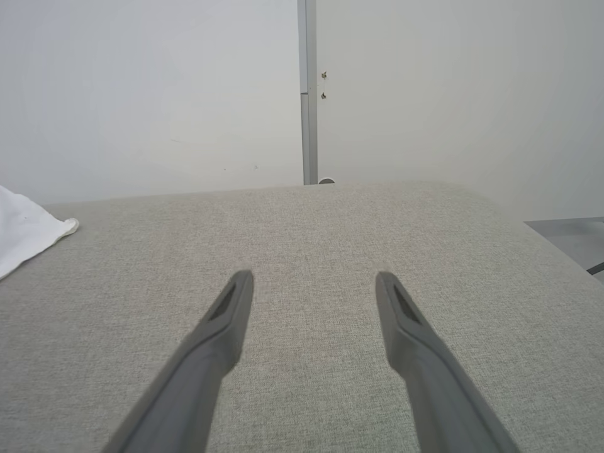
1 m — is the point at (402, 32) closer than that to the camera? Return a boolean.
true
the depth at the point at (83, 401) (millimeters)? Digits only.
178
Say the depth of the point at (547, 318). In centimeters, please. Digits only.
22.9
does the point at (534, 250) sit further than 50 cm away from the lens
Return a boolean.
false
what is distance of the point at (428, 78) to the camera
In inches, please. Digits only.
25.0
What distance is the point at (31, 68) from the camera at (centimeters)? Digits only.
50.7
